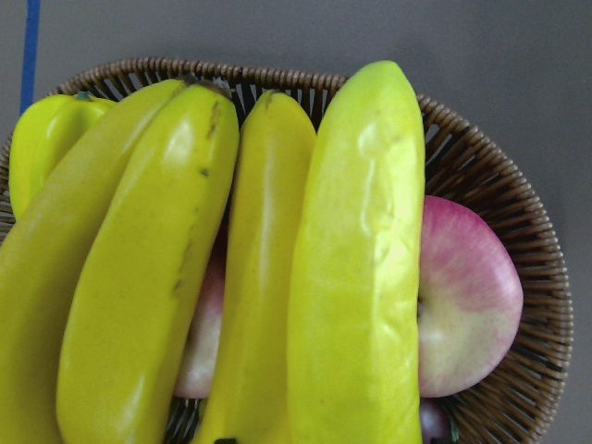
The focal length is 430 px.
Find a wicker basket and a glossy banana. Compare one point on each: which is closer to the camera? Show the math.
Wicker basket: at (511, 407), depth: about 19.5 cm
Glossy banana: at (352, 319), depth: about 11.9 cm
Compare the depths: 11.9 < 19.5
Closer: glossy banana
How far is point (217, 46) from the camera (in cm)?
25.3
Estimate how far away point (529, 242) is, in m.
0.186
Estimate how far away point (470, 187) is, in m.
0.199
